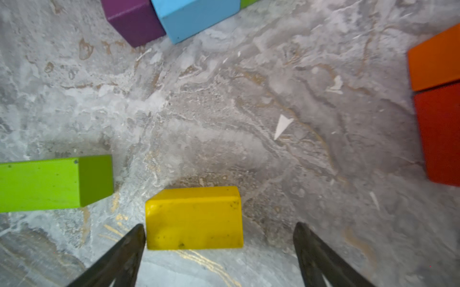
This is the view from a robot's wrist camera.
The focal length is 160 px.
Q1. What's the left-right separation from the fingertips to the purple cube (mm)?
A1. Left 59 millimetres

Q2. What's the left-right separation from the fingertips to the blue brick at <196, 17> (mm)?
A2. Left 18 millimetres

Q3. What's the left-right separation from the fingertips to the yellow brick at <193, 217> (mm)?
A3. Left 16 millimetres

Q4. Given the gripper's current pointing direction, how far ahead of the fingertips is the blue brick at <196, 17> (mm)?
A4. 73 millimetres

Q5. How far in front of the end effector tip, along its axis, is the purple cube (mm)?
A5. 67 millimetres

